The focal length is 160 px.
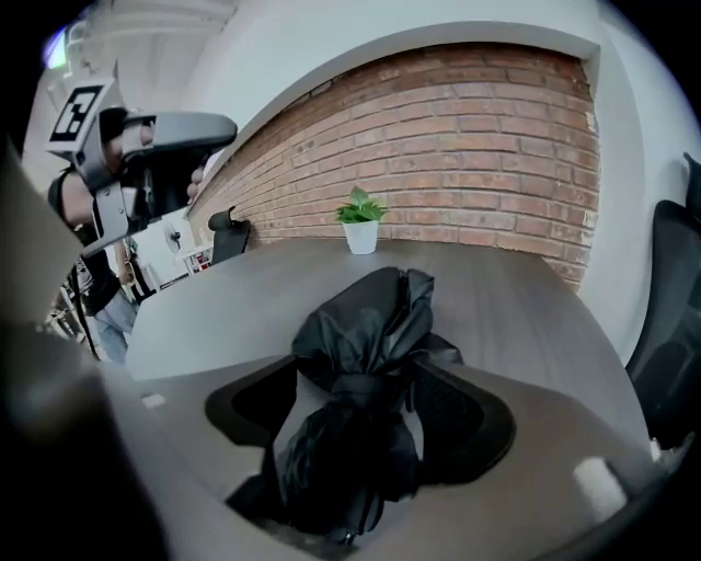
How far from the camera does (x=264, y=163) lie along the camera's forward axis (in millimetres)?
778

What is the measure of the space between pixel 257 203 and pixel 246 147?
39.0cm

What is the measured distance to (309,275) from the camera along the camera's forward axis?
390mm

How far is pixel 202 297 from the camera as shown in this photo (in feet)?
1.148

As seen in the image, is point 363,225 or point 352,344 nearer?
point 352,344

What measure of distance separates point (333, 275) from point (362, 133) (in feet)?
1.739

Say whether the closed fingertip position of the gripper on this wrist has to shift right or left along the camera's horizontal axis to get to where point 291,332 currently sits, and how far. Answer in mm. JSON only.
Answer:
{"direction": "left", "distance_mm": 78}

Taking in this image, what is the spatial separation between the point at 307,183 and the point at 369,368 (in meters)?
0.806

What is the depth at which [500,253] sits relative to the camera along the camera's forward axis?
15.01 inches

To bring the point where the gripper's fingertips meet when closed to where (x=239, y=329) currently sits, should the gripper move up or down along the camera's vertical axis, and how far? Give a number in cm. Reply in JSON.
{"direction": "down", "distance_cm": 3.0}

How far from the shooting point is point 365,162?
0.528 meters

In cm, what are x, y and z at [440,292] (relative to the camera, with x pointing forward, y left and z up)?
(26.4, -15.1, -2.5)

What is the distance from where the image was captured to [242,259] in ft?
2.072

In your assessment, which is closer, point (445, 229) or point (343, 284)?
point (343, 284)

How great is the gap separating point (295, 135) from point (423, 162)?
1.982 ft

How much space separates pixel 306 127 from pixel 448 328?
88.3cm

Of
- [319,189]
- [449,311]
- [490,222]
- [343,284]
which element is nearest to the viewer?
[449,311]

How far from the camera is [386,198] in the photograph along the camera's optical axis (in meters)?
0.550

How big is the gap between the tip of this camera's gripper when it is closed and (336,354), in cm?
1.1

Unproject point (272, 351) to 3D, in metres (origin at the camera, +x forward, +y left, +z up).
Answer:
(0.187, 0.102, -0.093)

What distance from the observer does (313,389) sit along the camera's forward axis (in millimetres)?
143

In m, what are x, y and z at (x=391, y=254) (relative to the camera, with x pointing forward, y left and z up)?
(0.456, -0.109, 0.065)

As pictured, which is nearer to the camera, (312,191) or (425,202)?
(425,202)

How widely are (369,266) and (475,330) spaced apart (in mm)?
265

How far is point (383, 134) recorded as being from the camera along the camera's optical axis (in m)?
0.448

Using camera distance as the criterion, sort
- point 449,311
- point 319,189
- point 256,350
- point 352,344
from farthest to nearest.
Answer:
1. point 319,189
2. point 449,311
3. point 256,350
4. point 352,344

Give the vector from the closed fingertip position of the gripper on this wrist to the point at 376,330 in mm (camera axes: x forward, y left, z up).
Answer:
(13, -24, 14)
